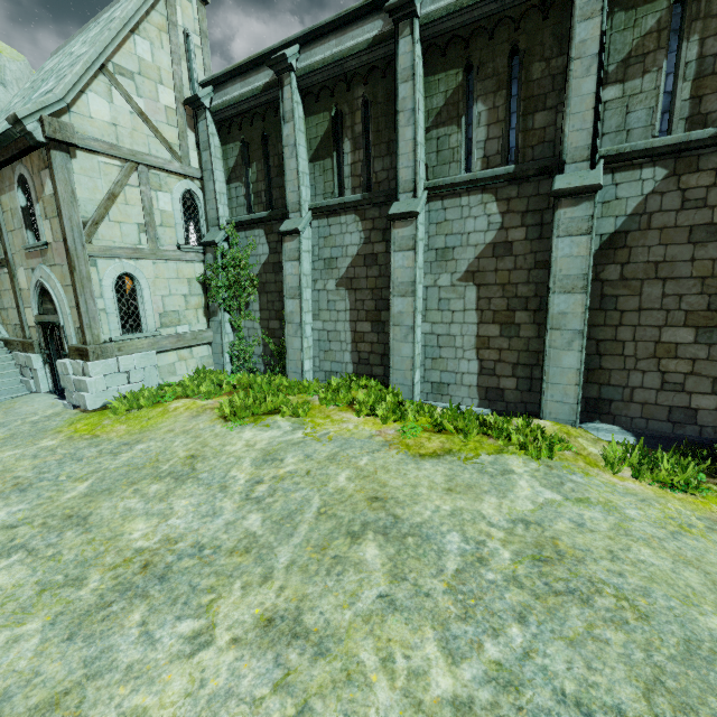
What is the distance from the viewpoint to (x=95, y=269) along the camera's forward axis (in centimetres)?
1016

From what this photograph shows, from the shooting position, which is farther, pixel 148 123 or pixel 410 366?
pixel 148 123

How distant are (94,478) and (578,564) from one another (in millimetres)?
7768

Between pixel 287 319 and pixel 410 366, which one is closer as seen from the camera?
pixel 410 366

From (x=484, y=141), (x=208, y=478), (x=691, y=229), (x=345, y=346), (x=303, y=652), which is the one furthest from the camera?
(x=345, y=346)

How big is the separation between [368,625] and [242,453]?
455 centimetres

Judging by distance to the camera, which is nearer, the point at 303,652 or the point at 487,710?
the point at 487,710

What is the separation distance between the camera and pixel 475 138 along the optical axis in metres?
8.46

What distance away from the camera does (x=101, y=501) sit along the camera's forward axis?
233 inches

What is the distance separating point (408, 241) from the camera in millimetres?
9031

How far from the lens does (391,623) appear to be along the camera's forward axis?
320 cm

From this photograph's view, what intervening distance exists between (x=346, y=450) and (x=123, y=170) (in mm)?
10620

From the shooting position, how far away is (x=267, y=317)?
12.5 meters

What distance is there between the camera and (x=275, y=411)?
8.84 metres

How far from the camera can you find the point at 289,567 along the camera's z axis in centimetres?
406

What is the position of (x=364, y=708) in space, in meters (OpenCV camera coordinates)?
(0.04, 2.50, 2.56)

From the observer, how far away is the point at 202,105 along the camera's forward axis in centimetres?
1191

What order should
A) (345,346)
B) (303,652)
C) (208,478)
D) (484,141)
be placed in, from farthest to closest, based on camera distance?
(345,346), (484,141), (208,478), (303,652)

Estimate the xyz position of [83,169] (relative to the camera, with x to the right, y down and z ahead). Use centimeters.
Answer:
(-748, -513, 975)

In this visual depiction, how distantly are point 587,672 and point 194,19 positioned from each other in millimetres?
18360

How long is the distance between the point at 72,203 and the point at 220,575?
34.2 feet

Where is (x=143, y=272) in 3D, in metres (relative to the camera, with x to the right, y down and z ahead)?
(-6.77, -2.70, 11.30)

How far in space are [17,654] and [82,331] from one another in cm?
875
